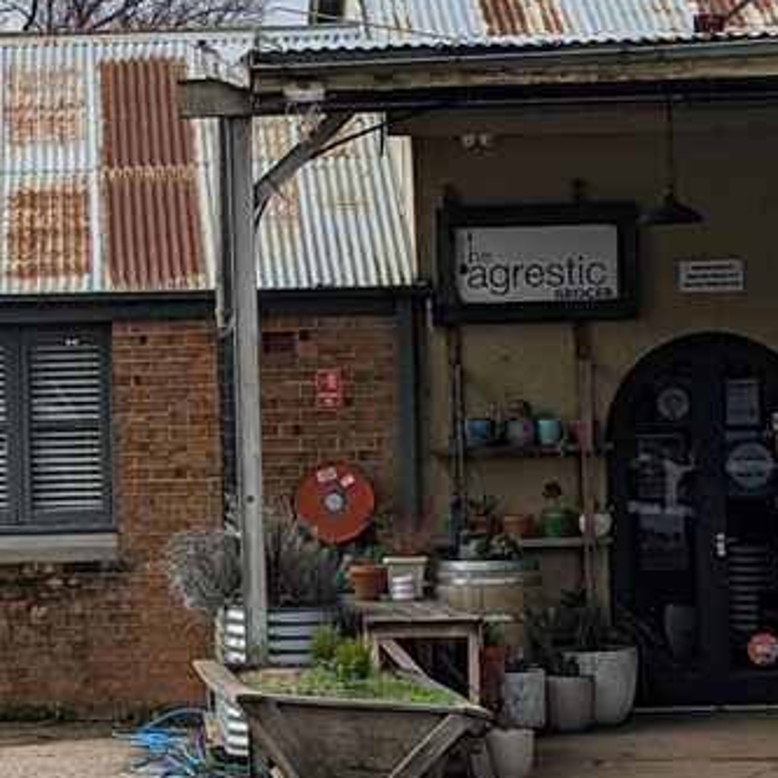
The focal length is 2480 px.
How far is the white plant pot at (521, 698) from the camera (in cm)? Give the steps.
Edge pixels: (524, 667), (524, 728)
True size ≈ 35.9 cm
Size in the image = 728 - 667 = 61 px
Depth = focal length · true size / size in the image = 2480 · 35.9 / 61 = 1459.5 cm
